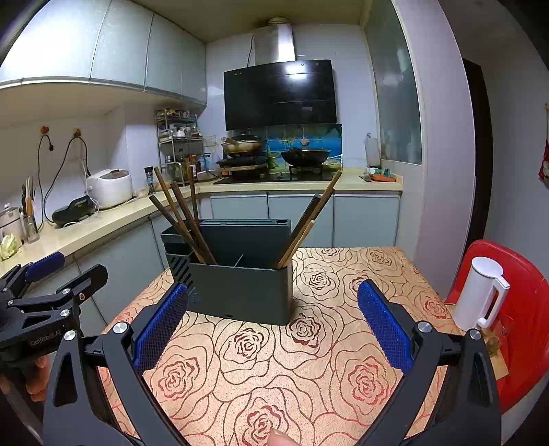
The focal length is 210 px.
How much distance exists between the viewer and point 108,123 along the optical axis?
100.6cm

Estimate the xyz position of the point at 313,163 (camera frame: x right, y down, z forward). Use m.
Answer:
(0.261, -0.389, 1.286)

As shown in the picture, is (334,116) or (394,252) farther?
(334,116)

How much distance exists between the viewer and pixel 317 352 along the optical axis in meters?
0.27

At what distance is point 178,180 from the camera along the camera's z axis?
138.8 cm

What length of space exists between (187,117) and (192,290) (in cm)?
159.5

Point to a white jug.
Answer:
[480,295]

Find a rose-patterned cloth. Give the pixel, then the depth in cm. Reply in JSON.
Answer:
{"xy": [275, 360], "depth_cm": 26.0}

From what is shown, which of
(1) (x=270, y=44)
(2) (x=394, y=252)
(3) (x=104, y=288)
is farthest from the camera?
(1) (x=270, y=44)

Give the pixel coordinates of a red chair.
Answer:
[525, 309]

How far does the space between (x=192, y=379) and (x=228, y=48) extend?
2146mm

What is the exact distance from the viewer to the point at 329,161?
1.56 metres

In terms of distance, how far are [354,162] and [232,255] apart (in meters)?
1.47

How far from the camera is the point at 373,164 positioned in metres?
1.39

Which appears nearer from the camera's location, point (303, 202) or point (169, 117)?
point (303, 202)

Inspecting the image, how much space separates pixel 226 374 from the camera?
0.24 m

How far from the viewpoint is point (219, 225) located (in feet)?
1.10

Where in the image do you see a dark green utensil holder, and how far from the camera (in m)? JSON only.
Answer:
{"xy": [240, 271], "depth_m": 0.305}

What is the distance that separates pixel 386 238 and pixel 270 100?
4.078 feet

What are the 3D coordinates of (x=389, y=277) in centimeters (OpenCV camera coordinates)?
(27.0, 12.0, 42.3)

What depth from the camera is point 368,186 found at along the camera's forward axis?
40.56 inches
